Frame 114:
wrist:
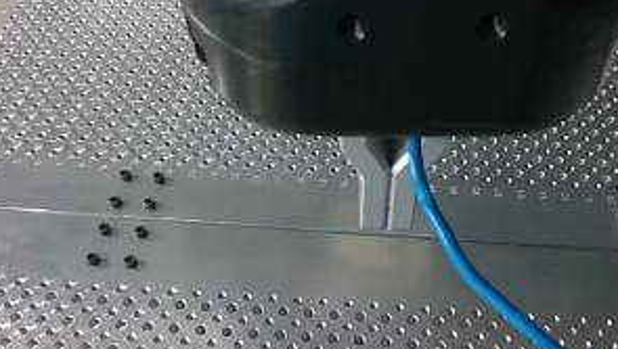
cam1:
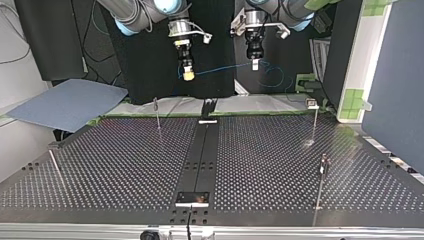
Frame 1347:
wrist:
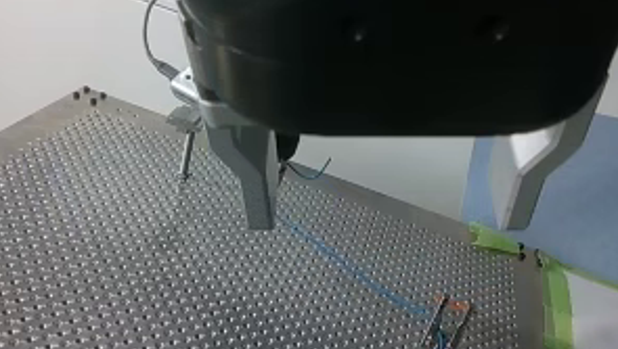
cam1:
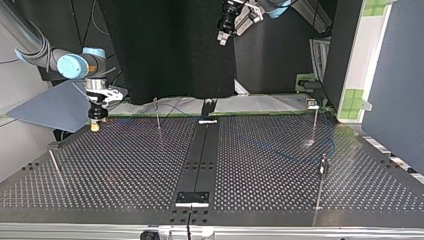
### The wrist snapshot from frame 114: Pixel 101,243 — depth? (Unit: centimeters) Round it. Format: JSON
{"answer_cm": 54}

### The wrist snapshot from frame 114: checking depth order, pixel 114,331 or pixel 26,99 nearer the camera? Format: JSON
{"answer": "pixel 114,331"}

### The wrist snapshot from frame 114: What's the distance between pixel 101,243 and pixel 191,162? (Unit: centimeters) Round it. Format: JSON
{"answer_cm": 11}

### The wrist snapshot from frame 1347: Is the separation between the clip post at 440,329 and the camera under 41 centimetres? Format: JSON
{"answer": false}

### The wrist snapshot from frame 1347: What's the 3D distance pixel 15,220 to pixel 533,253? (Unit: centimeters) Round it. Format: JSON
{"answer_cm": 75}

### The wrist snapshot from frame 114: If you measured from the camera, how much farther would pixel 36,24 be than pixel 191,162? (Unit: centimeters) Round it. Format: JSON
{"answer_cm": 14}

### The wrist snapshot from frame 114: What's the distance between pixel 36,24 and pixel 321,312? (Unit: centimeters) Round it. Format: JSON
{"answer_cm": 49}

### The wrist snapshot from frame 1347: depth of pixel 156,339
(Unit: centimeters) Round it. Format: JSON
{"answer_cm": 67}

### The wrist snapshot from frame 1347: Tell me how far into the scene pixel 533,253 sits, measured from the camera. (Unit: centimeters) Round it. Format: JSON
{"answer_cm": 101}

